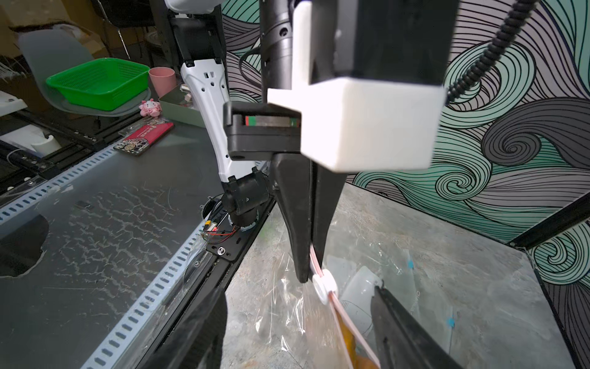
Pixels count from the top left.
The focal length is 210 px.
From the hand's current position, the white slider at (324,287) is to the right.
Ignoring sideways offset, the white slider at (324,287) is ahead of the fingertips along the gripper's axis by 1.7cm.
